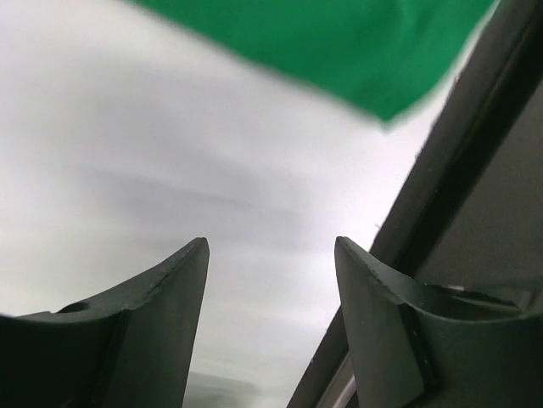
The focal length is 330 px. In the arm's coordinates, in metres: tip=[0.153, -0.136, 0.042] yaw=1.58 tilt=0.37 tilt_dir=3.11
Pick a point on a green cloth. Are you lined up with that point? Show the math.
Green cloth: pixel (376, 53)
Spot straight below the gripper: (270, 203)
Error right in the picture ≈ 0.048 m
Error up in the picture ≈ 0.076 m
Picture right, in the arm's axes = (cos(yaw), sin(yaw)) = (cos(1.58), sin(1.58)) = (-0.009, 1.000)
Picture up, in the arm's axes = (-sin(yaw), cos(yaw)) = (-1.000, -0.009)
Move = error right × picture right + error up × picture up = 0.048 × (-0.009, 1.000) + 0.076 × (-1.000, -0.009) = (-0.076, 0.047) m
Target = tip + move = (0.153, -0.136) + (-0.076, 0.047) = (0.077, -0.089) m
Length of the move = √((-0.076)² + 0.047²) = 0.089 m
Lined up (within 0.02 m)? 0.089 ≥ 0.02, so no
